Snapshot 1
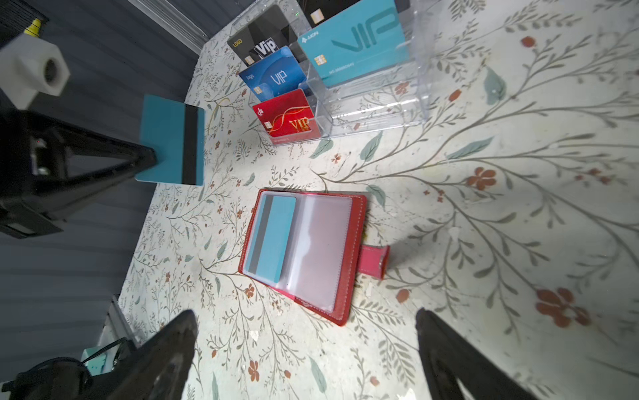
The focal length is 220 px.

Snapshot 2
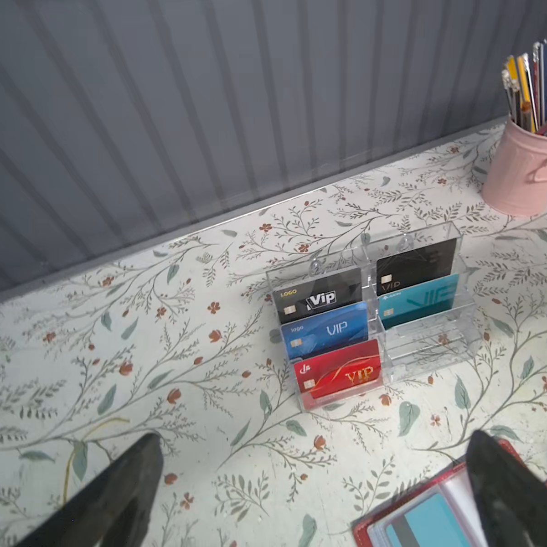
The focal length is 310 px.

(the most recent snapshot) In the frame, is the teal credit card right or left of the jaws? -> right
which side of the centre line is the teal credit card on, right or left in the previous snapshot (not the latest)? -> left
